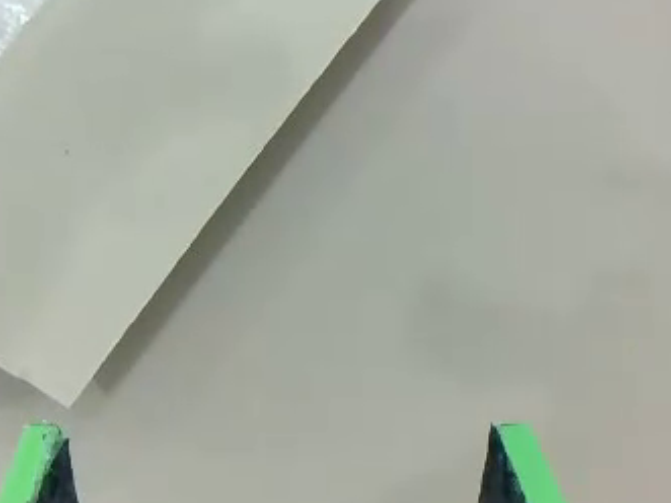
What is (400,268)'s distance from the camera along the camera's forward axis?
0.399m

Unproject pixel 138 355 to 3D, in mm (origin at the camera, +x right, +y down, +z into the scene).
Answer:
(-106, 56, 382)

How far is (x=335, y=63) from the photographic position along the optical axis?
41.3 centimetres

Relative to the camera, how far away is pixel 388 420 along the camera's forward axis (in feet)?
1.270

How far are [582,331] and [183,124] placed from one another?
24.6cm

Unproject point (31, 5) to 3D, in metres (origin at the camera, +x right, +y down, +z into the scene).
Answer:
(-0.182, -0.148, 0.397)

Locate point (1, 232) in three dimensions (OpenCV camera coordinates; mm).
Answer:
(-154, -9, 315)

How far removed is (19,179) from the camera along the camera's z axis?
1.032 ft

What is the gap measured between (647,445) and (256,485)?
8.94 inches

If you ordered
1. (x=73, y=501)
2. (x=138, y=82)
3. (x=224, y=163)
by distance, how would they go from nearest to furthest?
(x=73, y=501) < (x=138, y=82) < (x=224, y=163)

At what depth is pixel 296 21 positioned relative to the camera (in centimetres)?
36.4

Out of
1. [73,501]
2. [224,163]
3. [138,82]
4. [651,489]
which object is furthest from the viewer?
[651,489]

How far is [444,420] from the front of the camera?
0.389 m

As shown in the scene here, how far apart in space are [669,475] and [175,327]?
0.301m

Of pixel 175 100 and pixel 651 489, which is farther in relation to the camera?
pixel 651 489

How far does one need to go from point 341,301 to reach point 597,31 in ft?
0.769

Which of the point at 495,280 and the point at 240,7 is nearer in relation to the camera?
the point at 240,7

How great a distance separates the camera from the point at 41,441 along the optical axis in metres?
0.124

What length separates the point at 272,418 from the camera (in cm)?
38.3

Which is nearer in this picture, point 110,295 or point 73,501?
point 73,501

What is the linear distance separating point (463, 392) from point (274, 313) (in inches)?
4.39

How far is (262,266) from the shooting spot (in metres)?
0.394

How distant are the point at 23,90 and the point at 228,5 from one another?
0.355 feet
